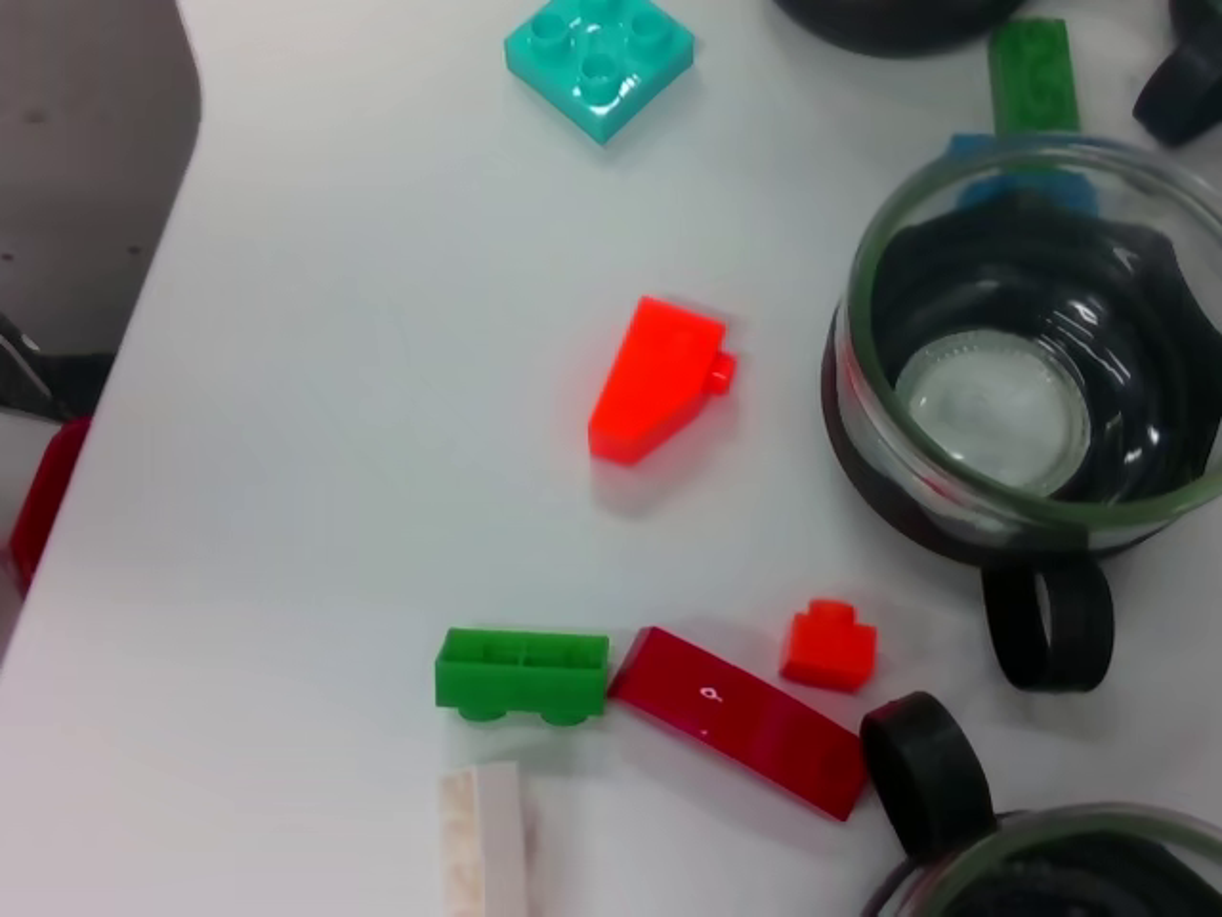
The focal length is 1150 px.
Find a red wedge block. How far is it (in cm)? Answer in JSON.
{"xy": [653, 379], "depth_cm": 23.0}
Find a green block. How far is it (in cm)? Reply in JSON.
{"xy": [520, 673], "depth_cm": 20.9}
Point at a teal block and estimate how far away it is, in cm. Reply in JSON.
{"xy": [596, 58], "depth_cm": 26.1}
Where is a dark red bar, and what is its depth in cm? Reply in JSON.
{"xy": [736, 719], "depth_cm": 21.0}
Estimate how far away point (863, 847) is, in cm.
21.2
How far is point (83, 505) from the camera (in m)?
0.236
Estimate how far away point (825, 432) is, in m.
0.240
